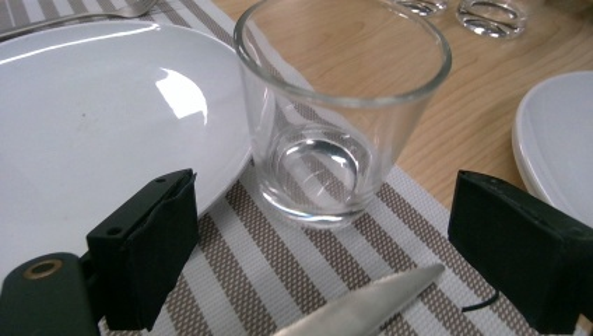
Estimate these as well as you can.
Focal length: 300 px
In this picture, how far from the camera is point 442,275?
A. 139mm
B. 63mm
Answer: A
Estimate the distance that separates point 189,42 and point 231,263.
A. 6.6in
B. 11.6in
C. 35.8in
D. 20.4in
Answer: A
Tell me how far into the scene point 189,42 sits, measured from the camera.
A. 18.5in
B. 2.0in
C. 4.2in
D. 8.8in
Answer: D
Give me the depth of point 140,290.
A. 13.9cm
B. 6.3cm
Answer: B
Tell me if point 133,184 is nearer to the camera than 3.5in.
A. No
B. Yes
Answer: A
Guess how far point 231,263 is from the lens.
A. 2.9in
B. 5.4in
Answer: B
